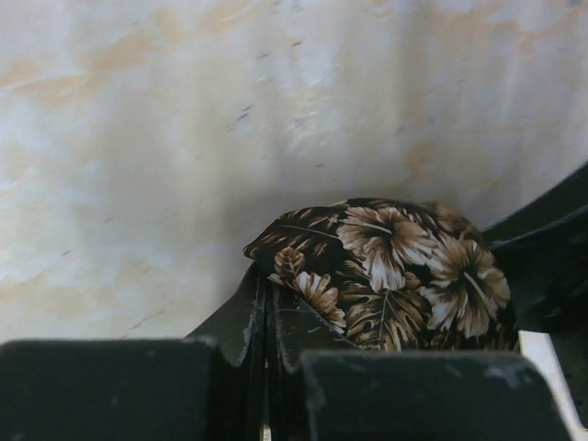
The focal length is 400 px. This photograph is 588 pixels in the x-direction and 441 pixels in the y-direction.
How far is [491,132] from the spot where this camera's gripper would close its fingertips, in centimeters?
10.7

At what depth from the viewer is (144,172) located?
12.9 centimetres

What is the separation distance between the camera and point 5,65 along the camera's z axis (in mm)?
108

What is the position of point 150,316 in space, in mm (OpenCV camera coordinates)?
(-54, 36, 144)

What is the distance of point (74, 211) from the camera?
125mm

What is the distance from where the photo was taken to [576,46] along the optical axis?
0.167 m

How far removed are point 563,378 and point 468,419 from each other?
15.9 centimetres

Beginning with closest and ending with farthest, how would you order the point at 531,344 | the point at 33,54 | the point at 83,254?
the point at 33,54 → the point at 83,254 → the point at 531,344

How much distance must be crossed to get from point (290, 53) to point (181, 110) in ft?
0.135

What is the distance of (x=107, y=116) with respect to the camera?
12.1 centimetres

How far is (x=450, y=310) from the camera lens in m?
0.114

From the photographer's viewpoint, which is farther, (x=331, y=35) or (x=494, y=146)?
(x=494, y=146)

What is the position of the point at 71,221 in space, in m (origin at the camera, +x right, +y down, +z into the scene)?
(-0.074, 0.000, 0.126)

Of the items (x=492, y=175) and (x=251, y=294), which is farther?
(x=492, y=175)

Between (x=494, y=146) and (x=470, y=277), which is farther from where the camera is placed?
(x=494, y=146)

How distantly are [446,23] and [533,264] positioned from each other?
91 mm

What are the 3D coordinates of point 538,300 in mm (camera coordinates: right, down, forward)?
(92, 30, 155)

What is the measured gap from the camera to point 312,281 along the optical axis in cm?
11.0

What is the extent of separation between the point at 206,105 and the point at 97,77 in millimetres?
34

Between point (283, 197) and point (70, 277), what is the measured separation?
0.080 metres

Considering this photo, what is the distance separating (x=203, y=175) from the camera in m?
0.135

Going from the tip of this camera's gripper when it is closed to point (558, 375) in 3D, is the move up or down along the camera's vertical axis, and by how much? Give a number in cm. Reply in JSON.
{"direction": "down", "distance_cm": 6.5}

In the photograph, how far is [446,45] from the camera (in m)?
0.149

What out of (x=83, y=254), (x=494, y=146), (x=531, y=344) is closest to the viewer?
(x=83, y=254)

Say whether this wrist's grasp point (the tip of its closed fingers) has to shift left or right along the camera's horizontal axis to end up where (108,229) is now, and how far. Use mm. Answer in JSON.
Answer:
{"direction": "left", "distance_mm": 52}

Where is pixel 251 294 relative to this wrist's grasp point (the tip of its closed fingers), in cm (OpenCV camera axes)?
(-0.2, 0.2, -3.5)

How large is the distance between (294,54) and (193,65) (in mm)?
34
